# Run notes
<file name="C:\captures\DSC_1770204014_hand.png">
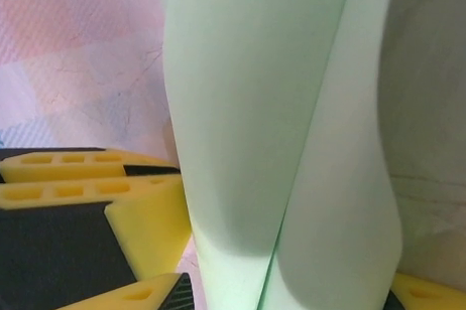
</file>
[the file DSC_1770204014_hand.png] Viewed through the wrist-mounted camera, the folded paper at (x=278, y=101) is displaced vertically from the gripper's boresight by 44 mm up.
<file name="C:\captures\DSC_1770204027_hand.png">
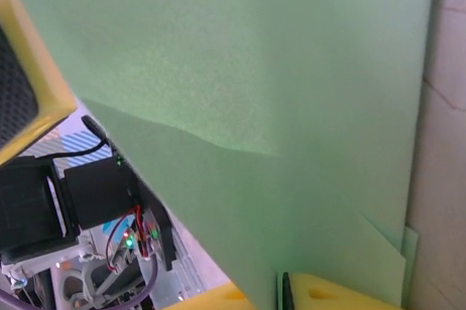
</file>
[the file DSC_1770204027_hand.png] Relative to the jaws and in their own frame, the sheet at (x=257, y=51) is 4 mm to the left, 58 mm up and 7 mm back.
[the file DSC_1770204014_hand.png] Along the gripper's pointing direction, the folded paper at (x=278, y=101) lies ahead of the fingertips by 8 mm.
